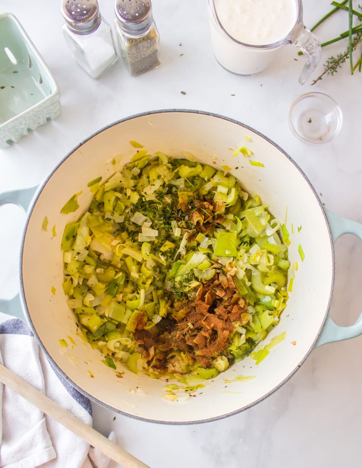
The physical width of the ground black pepper comes out to 3.2 centimetres.
The small glass bowl sits 55.1 centimetres from the camera.
The breadth of the enameled pot rim is about 24.4 centimetres.
Between the ground black pepper and the enameled pot rim, the one lying at greater depth is the ground black pepper.
The estimated width of the small glass bowl is 5.4 centimetres.
The camera sees the glass cup handle at pixel (306, 49) at a depth of 48.7 centimetres.
